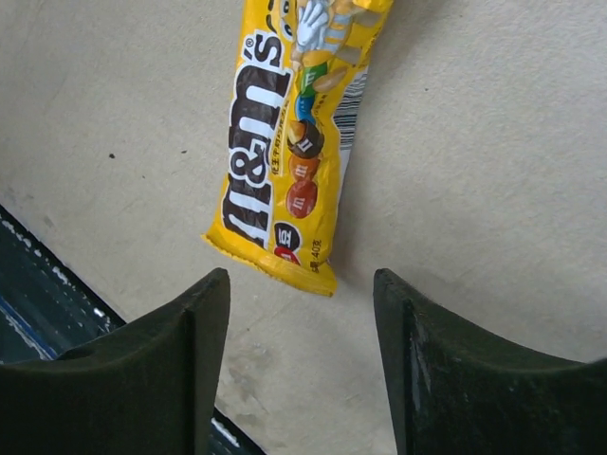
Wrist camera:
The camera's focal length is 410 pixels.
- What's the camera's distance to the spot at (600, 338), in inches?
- 5.4 in.
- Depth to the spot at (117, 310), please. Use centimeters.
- 24.2 cm.
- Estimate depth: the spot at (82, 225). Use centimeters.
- 23.7 cm.
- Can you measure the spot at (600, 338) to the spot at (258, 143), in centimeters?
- 13.8 cm.
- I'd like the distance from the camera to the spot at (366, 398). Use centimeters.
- 18.3 cm.
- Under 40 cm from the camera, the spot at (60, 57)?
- Yes.
